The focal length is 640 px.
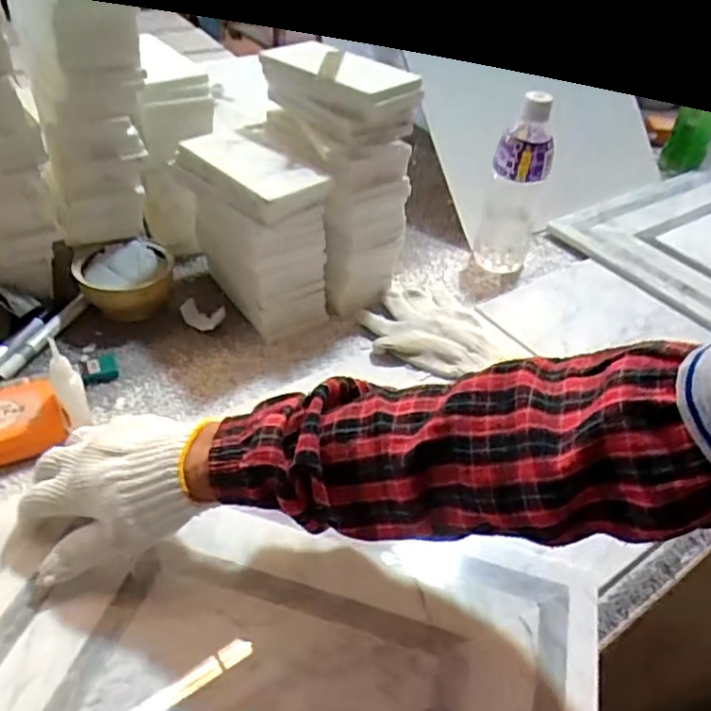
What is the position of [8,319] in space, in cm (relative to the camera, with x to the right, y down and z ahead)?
(-33.9, -3.5, 62.4)

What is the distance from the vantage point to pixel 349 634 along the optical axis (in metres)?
0.42

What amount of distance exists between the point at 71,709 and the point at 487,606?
0.27 meters

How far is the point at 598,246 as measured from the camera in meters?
0.82

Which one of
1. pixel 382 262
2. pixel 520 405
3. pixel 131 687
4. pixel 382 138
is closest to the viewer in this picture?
pixel 520 405

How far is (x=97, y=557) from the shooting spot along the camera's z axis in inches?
16.79

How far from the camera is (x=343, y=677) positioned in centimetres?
40.5

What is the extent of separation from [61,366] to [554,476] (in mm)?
398

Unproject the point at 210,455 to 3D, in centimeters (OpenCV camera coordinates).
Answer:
(-8.8, 6.1, 39.2)

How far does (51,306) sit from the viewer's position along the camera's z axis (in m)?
0.69

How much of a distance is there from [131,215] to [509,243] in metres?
0.44

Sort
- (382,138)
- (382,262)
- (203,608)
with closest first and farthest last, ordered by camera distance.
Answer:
(203,608)
(382,138)
(382,262)

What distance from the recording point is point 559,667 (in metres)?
0.42

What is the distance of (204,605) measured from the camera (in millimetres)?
432

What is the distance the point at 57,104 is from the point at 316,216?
281 mm

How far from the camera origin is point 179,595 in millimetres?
434

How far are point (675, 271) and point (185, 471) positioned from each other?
0.65 metres

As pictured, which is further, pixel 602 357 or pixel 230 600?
pixel 230 600

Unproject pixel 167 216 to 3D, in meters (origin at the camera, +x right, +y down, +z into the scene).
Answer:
(-0.230, -0.170, 0.786)

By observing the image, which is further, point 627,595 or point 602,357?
point 627,595

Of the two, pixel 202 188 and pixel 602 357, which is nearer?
pixel 602 357

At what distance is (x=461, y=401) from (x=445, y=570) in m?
0.17

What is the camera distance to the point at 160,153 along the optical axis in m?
0.69
